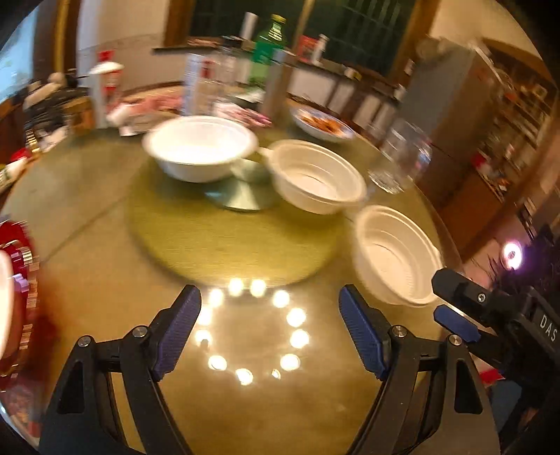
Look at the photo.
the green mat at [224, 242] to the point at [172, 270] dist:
0.069 meters
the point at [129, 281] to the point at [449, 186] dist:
1.829 meters
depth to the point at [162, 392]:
0.143 meters
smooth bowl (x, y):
[200, 147]
